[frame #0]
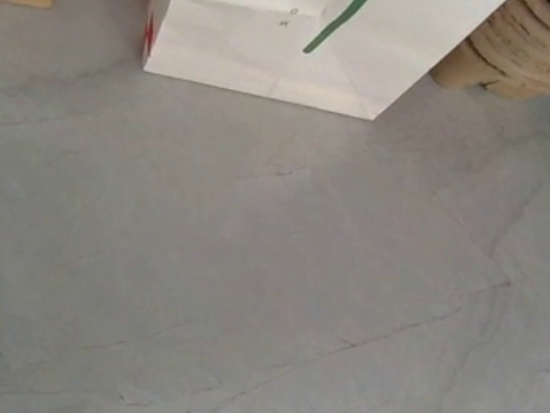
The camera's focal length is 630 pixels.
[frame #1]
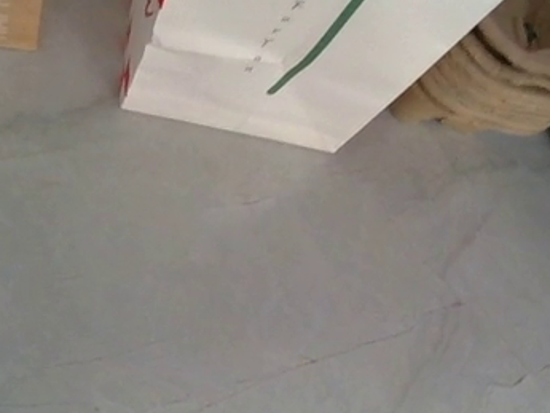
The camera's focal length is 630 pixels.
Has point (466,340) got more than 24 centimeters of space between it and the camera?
yes
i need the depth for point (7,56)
28.0 centimeters
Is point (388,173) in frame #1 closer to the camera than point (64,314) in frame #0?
no
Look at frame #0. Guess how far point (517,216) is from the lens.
32.5 centimeters
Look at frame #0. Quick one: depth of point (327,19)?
24.0 centimeters
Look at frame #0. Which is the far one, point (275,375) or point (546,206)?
point (546,206)
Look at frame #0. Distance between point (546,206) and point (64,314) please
25.2 centimeters
